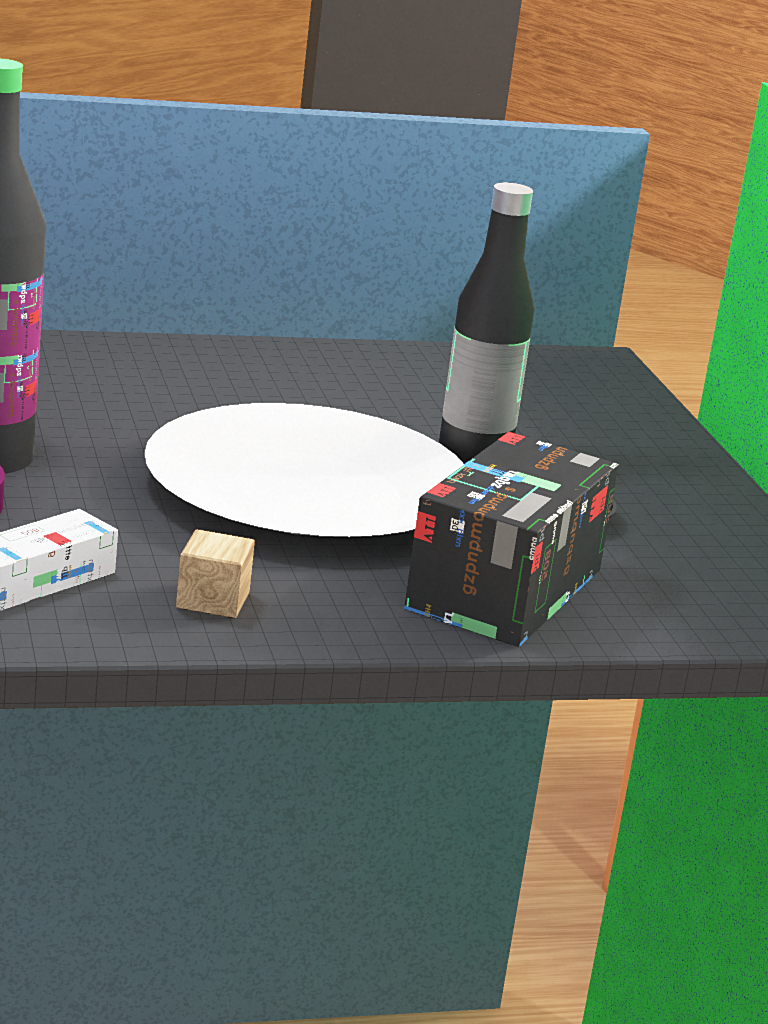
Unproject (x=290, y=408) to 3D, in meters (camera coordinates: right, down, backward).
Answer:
(-0.076, -0.084, -1.741)

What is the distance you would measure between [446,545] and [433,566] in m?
0.020

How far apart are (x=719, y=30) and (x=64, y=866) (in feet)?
10.931

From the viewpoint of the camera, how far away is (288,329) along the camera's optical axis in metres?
2.034

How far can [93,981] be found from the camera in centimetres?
230.1

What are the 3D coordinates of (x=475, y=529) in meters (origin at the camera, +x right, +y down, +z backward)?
(0.061, 0.012, -1.439)

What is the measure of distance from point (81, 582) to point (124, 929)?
91.3 cm

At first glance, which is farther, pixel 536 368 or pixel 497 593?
pixel 536 368

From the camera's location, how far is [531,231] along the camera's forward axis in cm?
205.0

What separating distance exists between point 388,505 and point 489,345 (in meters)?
0.150

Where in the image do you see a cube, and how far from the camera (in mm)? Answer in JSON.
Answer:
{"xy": [215, 573], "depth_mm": 1431}

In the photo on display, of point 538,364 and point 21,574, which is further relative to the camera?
point 538,364

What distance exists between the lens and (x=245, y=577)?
1451mm

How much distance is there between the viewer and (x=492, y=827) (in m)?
2.339

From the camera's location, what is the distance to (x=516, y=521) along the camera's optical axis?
1.430 meters

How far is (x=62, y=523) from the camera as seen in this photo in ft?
4.815

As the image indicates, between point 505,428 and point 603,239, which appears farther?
point 603,239

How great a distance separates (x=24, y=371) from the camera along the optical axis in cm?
159.0

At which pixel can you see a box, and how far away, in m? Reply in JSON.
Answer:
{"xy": [510, 537], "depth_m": 1.429}
